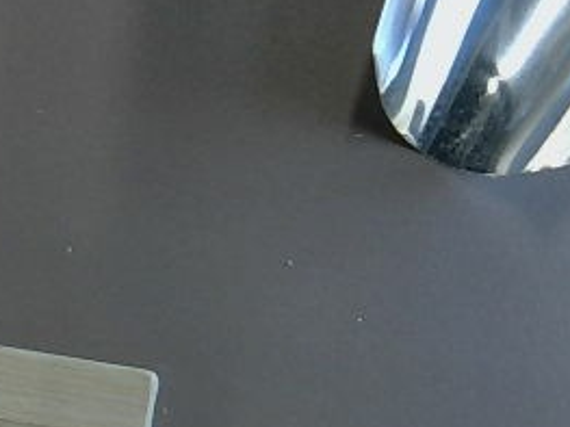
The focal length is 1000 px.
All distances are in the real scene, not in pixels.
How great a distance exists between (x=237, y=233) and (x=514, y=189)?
8.5cm

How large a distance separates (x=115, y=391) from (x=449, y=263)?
10.8 centimetres

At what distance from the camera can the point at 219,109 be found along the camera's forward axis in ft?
1.024

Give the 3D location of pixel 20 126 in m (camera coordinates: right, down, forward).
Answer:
(-0.082, -0.027, 0.305)

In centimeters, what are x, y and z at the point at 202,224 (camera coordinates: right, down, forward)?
(-2.5, 0.3, 30.7)

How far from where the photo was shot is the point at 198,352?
0.987 ft

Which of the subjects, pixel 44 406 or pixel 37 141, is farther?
pixel 37 141

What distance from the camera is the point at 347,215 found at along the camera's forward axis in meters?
0.312

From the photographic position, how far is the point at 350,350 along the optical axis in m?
0.306

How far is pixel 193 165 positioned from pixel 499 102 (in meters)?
0.092

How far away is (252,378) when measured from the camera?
301 mm

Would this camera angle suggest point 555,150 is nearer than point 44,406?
No

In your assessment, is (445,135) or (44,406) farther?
(445,135)

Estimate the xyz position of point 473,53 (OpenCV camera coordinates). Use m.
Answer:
(0.054, -0.047, 0.304)

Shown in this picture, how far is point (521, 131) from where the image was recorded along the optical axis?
12.07 inches

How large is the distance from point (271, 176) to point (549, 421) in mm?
110

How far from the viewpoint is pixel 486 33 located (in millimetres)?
304

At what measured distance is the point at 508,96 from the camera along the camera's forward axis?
1.004 feet

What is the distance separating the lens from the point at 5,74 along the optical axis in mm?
307

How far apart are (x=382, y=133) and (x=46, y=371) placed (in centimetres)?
12.5

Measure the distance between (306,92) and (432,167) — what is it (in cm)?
4.5
